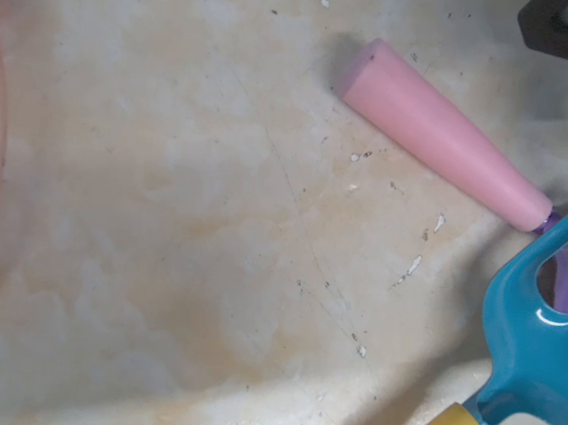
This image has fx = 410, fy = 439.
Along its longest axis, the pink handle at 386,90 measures 10.5 cm.
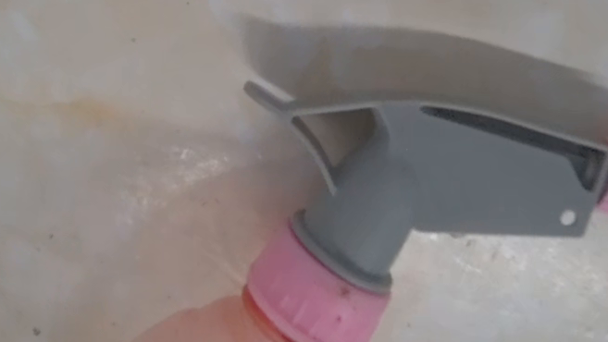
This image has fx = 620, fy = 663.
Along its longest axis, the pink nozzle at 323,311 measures 3.0 cm.
